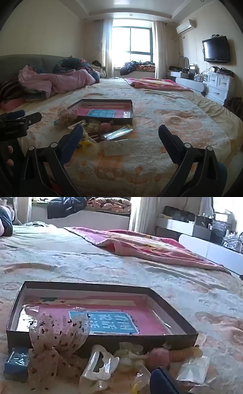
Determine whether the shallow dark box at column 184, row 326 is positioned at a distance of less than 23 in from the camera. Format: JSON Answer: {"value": true}
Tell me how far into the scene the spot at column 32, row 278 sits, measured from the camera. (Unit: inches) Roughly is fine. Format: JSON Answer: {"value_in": 23}
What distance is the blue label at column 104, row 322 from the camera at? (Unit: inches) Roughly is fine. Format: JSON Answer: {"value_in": 16}
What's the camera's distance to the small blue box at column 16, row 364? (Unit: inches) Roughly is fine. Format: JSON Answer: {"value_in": 9}
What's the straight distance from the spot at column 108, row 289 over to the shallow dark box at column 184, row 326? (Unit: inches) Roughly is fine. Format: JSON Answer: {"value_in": 8}
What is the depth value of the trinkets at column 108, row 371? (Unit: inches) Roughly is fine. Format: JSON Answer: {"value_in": 10}
